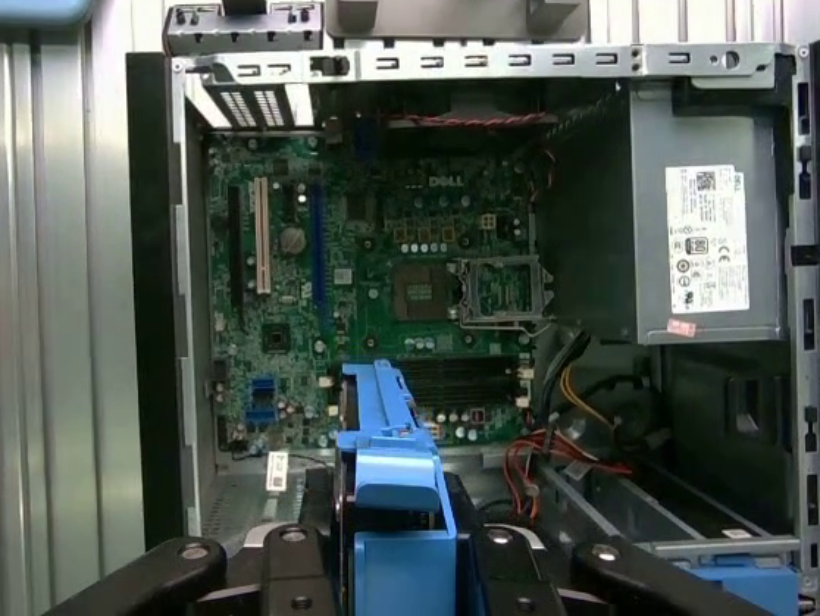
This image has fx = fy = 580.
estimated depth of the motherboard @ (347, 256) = 17.6 inches
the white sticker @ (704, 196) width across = 1.6 inches
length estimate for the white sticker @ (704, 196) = 3.1 inches
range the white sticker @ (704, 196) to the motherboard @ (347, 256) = 9.4 inches
